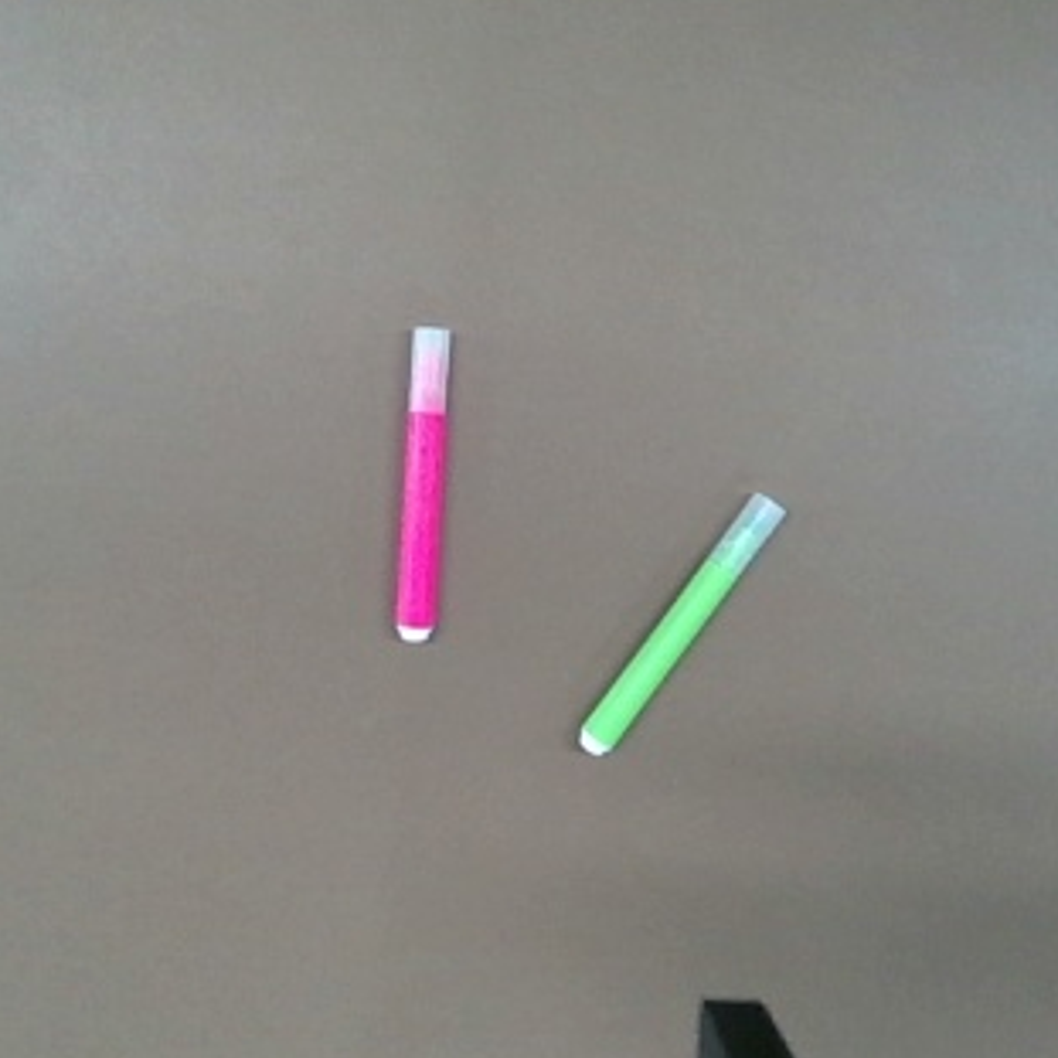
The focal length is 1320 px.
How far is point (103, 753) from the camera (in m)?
0.584
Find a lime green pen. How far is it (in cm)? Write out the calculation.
Location: (682, 624)
Edge pixels: (587, 751), (774, 500)
Apparent span = √((774 - 587)² + (751 - 500)²) = 313 px
True span ≈ 13.4 cm
Distance from the camera = focal length × true span / apparent span = 1320 × 13.4 / 313 = 56.5 cm
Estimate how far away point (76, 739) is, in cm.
58.3
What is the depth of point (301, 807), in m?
0.586
